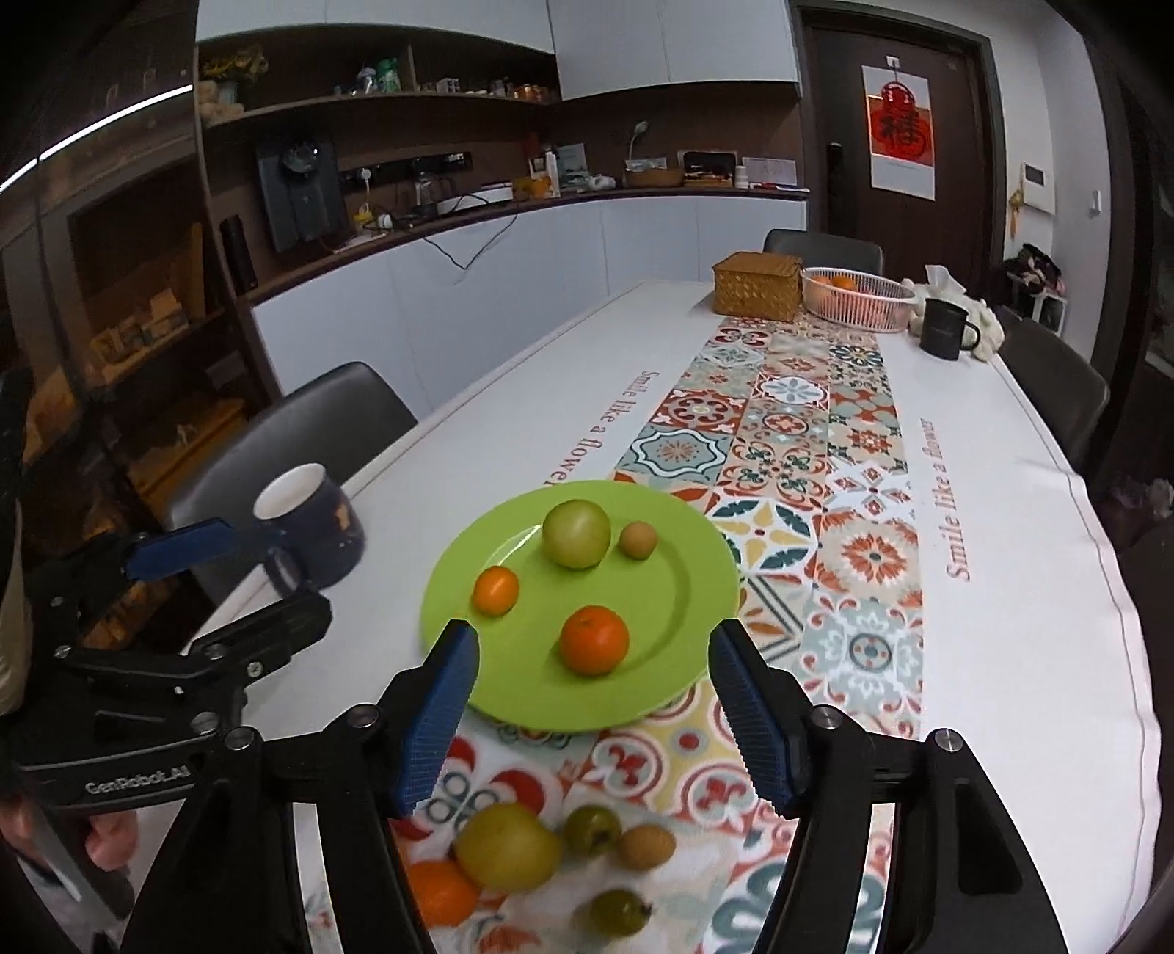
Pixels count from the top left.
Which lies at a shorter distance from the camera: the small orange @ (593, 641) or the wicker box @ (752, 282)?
Closer: the small orange
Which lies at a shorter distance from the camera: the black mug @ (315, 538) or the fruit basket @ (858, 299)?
Closer: the black mug
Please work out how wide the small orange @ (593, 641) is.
Something like 1.6 in.
